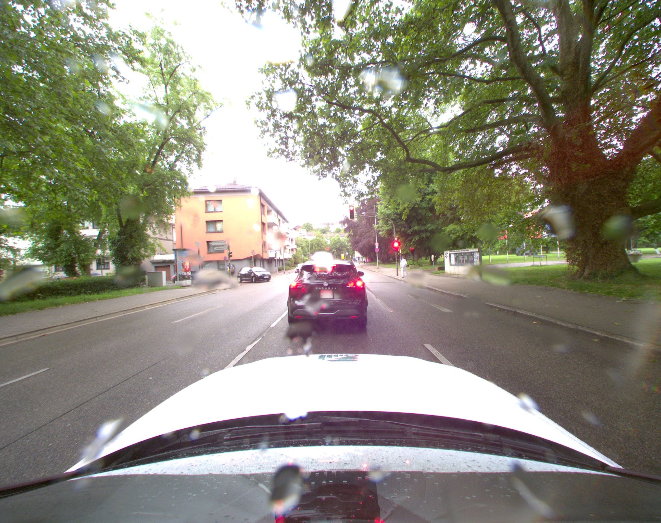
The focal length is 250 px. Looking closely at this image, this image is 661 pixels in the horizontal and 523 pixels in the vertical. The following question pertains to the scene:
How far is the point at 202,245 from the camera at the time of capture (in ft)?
110

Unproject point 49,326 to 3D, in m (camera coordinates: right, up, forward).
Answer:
(-7.98, -1.83, 6.91)

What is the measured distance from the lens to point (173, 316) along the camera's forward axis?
810 cm

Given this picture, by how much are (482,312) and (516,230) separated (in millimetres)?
13591

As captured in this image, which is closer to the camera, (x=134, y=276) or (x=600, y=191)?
(x=600, y=191)

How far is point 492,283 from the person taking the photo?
1235cm

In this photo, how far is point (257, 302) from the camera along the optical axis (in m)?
9.83

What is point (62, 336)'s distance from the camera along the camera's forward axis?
6.38 metres

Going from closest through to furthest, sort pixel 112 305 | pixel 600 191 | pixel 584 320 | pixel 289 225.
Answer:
pixel 584 320 < pixel 600 191 < pixel 112 305 < pixel 289 225

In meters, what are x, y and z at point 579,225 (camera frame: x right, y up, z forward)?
(9.18, 1.28, 9.31)

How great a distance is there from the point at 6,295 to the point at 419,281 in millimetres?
20782

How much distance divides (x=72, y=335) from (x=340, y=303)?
7104 mm

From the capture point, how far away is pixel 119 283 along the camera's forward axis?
16.5m

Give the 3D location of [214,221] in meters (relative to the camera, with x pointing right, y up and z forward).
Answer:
(-16.66, 5.27, 34.02)

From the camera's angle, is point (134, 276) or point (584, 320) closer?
point (584, 320)

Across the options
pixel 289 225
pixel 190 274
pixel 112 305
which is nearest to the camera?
pixel 112 305

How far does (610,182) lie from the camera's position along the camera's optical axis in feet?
29.6

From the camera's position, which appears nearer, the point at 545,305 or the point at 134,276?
the point at 545,305

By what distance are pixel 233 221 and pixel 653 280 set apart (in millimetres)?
35784

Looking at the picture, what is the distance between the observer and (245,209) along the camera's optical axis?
33.9 m

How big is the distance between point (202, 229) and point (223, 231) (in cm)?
286

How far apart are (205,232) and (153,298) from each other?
23999mm

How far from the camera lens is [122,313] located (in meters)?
9.14
